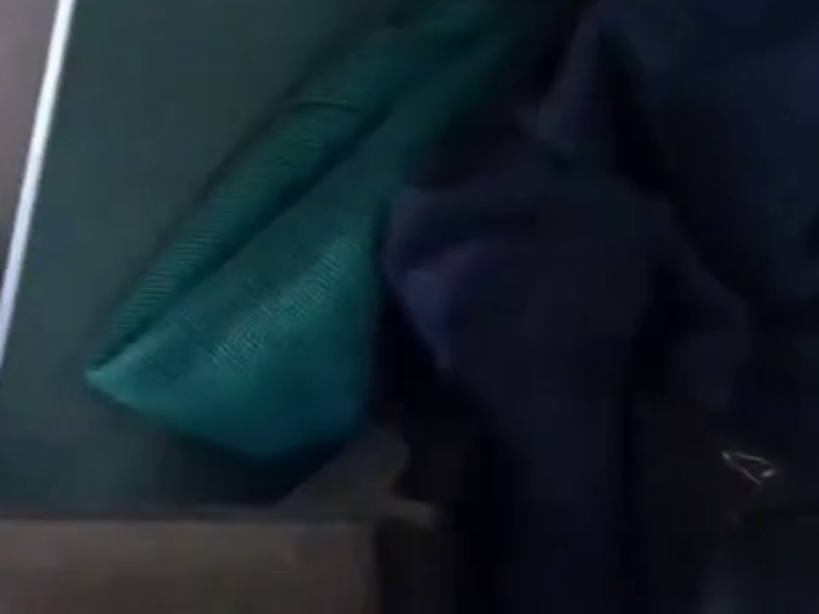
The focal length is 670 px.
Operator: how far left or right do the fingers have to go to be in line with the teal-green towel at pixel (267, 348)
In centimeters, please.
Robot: 3.6 left
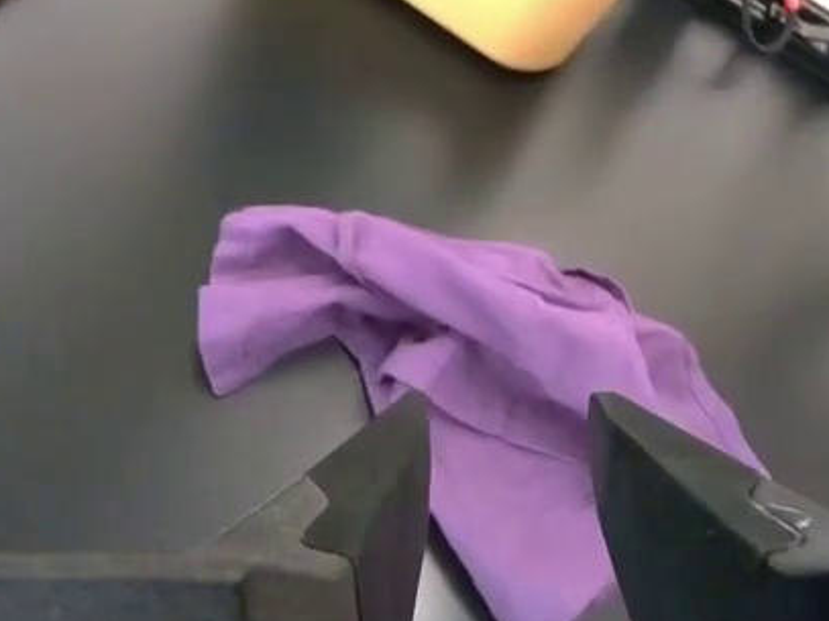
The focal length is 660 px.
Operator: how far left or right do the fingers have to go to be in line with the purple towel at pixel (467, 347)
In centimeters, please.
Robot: 0.3 left
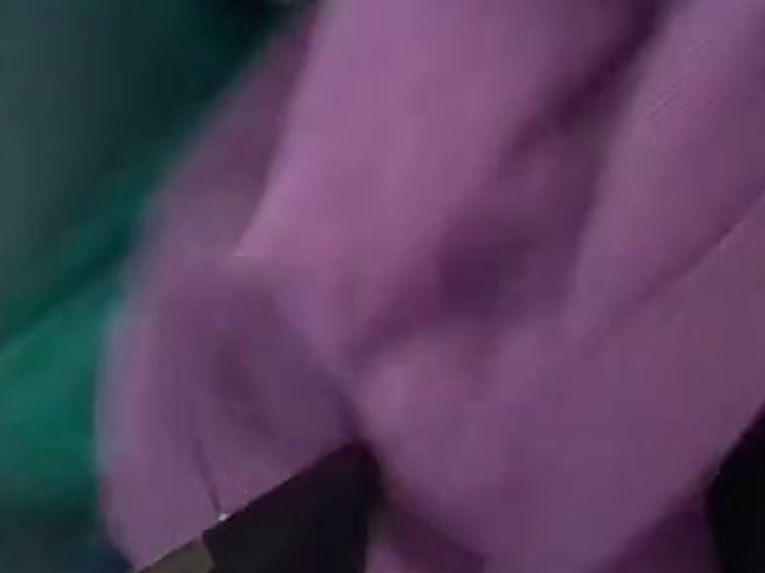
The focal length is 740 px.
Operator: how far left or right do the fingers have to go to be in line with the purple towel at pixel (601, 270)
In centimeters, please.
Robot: 0.4 right
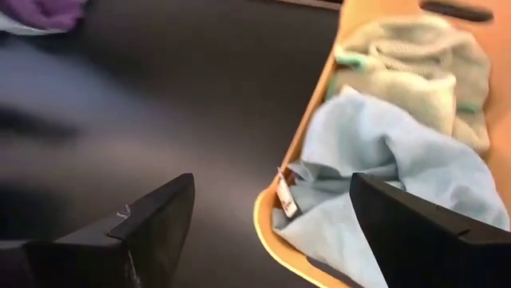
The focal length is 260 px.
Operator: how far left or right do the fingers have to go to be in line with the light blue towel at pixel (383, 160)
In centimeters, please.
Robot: 10.4 right
